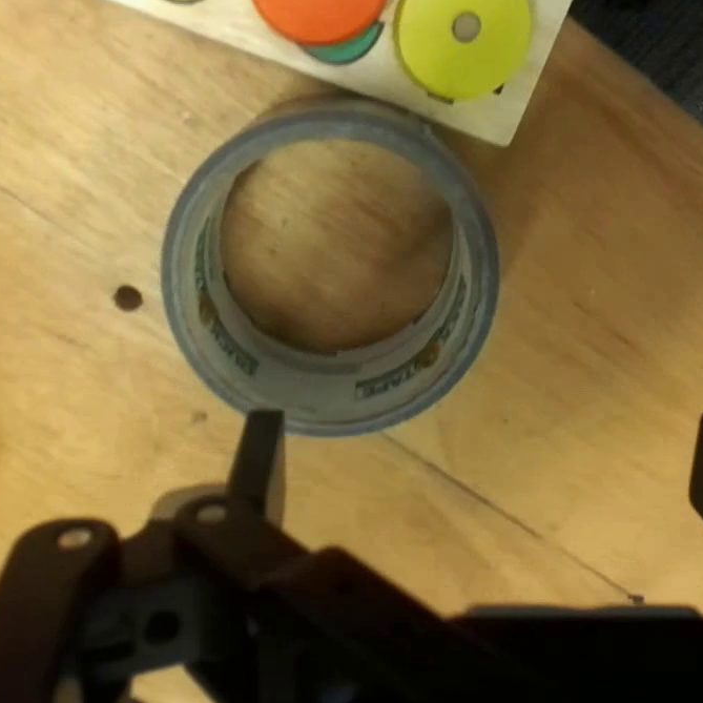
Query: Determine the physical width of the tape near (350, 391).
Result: 9.0 centimeters
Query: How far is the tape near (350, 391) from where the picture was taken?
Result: 23.2 centimeters
